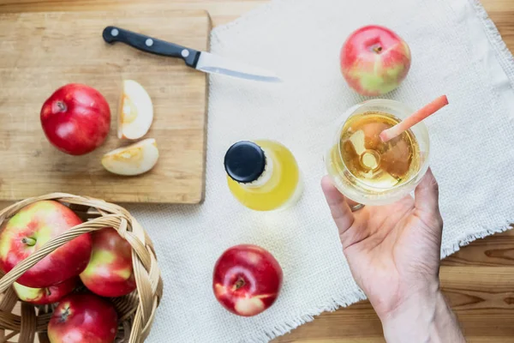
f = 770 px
[request] Compared with the knife at (x=188, y=56), is the pink drinking straw at (x=414, y=118) closer to the camera? (yes/no)
[reply] Yes.
[request] Give the 3D distance separating the knife at (x=188, y=56) and the glass of cider at (x=376, y=156). Measure in centimetres. Answer in a sentence.
[reply] The straight-line distance between the knife at (x=188, y=56) and the glass of cider at (x=376, y=156) is 25.2 cm.
[request] Is the red apple at (x=75, y=118) nearer to the point the photo was taken from than the glass of cider at (x=376, y=156)? (yes/no)
[reply] No.
[request] Say the depth of the glass bottle at (x=263, y=175). Measure in centimetres. Answer in a sentence.
[reply] The glass bottle at (x=263, y=175) lies at roughly 67.0 cm from the camera.
[request] Kindly provide the distance between the glass bottle at (x=263, y=175) and point (x=188, y=261). Measure in centimetres. Answer in a sentence.
[reply] Measured point to point, the glass bottle at (x=263, y=175) and point (x=188, y=261) are 19.0 cm apart.
[request] So how far is the red apple at (x=75, y=118) from point (x=87, y=137) (centimetres)? Answer in a sentence.
[reply] The red apple at (x=75, y=118) and point (x=87, y=137) are 2.4 cm apart.
[request] What depth would a depth sensor at the camera report for point (x=87, y=137) (centimetres)? Answer in a sentence.
[reply] The camera is separated from point (x=87, y=137) by 77.4 cm.
